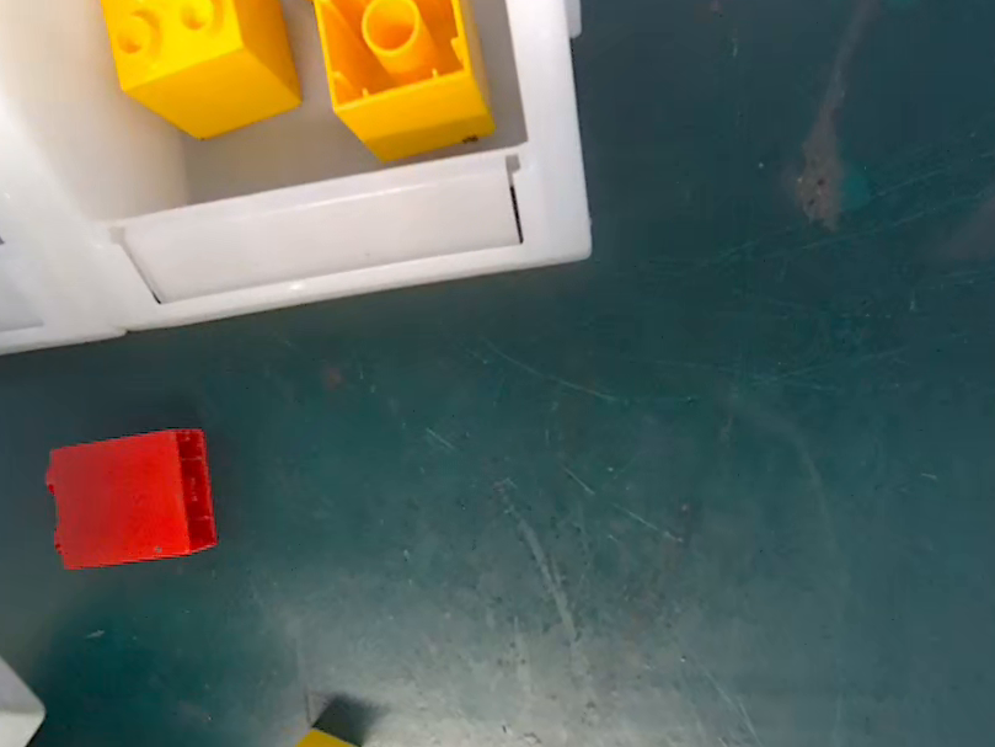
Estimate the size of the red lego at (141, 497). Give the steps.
Real size ≈ 4.1 cm
Edges: (56, 509), (209, 488)
Size in pixels = √((209 - 56)² + (509 - 488)²) = 154 px
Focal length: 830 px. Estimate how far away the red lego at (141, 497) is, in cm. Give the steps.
Depth = focal length · real size / size in pixels = 830 · 4.1 / 154 = 22.1 cm
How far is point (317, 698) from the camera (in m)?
0.232
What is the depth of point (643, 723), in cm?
21.8
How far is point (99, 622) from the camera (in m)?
0.243
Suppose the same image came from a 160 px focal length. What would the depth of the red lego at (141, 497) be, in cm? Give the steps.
Depth = focal length · real size / size in pixels = 160 · 4.1 / 154 = 4.3 cm
